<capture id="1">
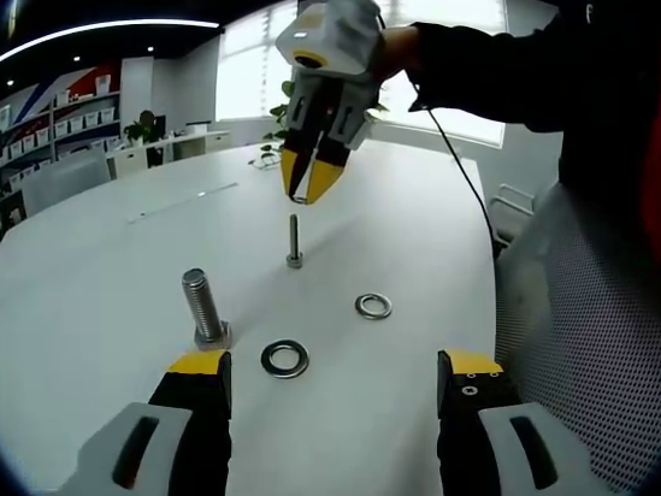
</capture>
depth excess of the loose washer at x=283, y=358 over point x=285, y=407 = 3.6 centimetres.
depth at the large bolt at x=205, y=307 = 15.9 centimetres.
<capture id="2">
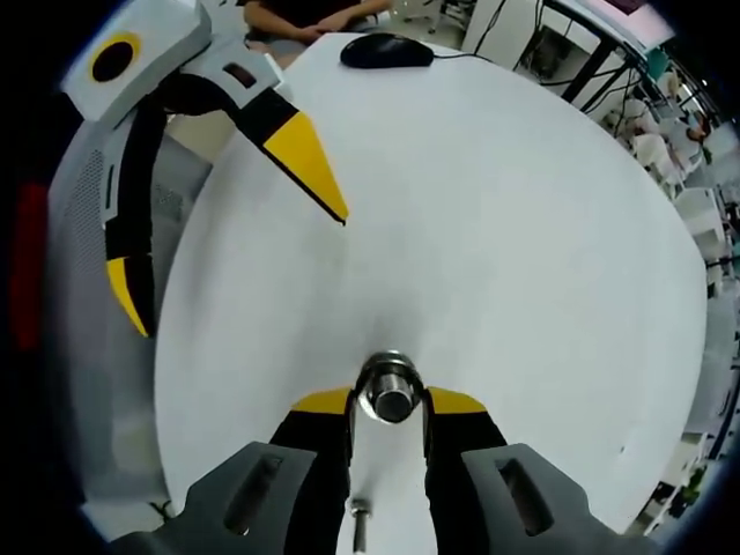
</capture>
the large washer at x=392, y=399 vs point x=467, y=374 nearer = The large washer at x=392, y=399.
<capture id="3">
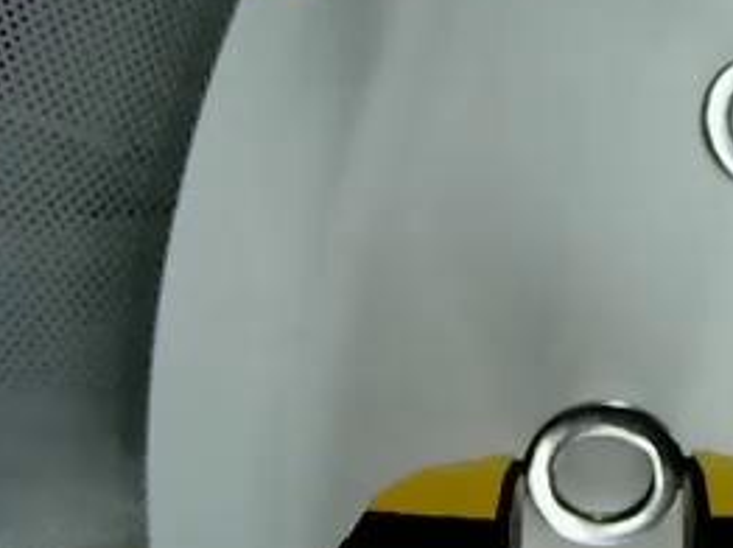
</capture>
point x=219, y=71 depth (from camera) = 17.3 centimetres.
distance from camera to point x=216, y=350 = 16.9 centimetres.
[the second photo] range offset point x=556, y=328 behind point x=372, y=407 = 6.6 centimetres.
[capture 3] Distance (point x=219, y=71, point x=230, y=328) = 7.5 centimetres.
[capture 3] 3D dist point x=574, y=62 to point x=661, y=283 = 6.0 centimetres.
